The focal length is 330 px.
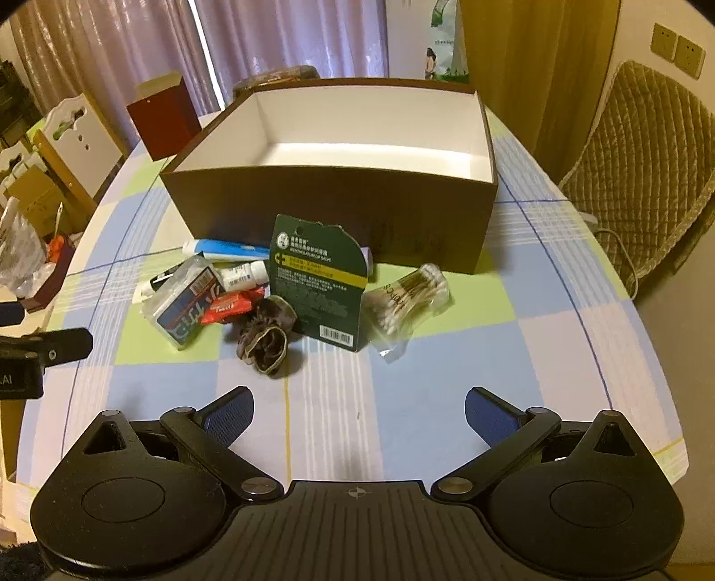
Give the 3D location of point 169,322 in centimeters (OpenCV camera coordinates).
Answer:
(-18.1, 1.2, 28.7)

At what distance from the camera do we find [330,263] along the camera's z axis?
259 mm

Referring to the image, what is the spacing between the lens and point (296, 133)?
491 millimetres

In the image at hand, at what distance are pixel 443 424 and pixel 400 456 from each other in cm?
4.4

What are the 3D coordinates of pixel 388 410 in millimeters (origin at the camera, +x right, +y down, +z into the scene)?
(26, 83, 269)

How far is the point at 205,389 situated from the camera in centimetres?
29.0

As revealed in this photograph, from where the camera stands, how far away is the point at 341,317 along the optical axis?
0.926 ft

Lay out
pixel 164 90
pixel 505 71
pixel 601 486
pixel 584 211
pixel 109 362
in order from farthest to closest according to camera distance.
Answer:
pixel 584 211, pixel 505 71, pixel 164 90, pixel 109 362, pixel 601 486

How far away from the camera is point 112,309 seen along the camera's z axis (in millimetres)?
357

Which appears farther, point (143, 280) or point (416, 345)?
point (143, 280)

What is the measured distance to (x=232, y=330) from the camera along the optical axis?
323 mm

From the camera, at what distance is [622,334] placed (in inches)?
10.89

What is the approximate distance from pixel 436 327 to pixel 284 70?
0.575 metres

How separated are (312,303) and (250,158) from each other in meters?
0.329

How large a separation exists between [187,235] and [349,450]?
0.352m

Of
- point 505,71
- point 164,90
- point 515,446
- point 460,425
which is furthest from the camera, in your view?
point 505,71

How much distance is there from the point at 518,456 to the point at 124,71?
1.903m

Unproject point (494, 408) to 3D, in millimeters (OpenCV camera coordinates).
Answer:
(47, 33, 104)

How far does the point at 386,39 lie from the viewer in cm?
111.8

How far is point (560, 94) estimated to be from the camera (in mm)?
656

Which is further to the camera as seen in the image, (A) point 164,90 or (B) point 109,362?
(A) point 164,90

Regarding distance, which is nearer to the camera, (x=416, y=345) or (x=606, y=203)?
(x=416, y=345)

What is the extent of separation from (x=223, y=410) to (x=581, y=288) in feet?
1.207
